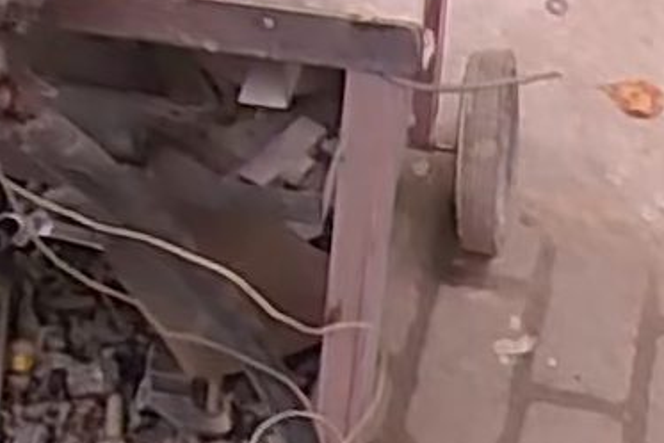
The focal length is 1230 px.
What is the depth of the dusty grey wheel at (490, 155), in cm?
114.9
